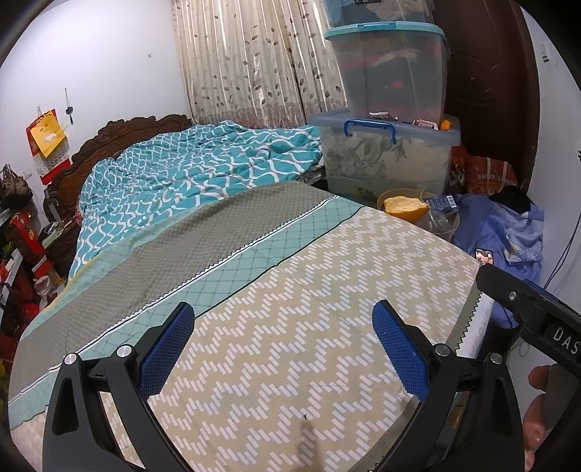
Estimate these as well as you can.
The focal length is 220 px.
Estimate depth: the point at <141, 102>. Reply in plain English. 161.0 cm, roughly.
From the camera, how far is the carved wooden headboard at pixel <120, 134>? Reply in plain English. That's 155.4 cm.
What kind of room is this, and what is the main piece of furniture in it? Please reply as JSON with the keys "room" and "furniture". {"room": "bedroom", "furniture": "bed"}
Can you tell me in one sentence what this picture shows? A bedroom with a large bed covered in a patterned sheet, a rumpled teal and white blanket at the far side, stacked clear plastic bins near a curtain, and dark gripper parts in the foreground.
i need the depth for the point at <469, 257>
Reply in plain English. I'd say 28.6 cm.
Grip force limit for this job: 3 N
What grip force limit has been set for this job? The grip force limit is 3 N.
